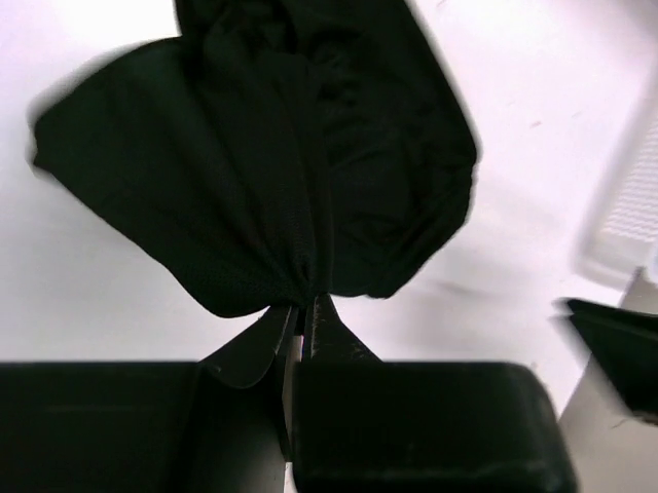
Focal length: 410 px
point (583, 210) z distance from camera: 61 centimeters
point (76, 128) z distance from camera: 30 centimeters
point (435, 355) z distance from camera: 58 centimeters
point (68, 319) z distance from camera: 37 centimeters
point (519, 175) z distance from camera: 54 centimeters
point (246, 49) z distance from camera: 33 centimeters
